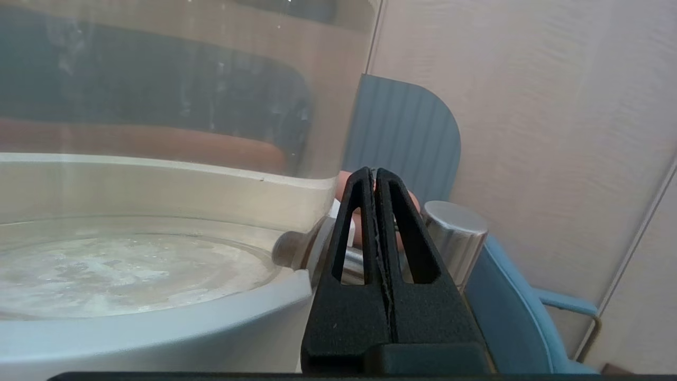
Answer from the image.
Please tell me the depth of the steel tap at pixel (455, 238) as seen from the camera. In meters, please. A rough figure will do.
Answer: Approx. 0.13 m.
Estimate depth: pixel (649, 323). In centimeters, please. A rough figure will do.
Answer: Approx. 99 cm.
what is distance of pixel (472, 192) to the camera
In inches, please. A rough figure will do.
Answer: Approx. 40 in.
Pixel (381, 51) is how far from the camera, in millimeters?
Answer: Approx. 953 mm.
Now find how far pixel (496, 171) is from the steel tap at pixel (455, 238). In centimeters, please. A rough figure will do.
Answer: Approx. 95 cm.
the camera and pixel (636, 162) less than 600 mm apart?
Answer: No.
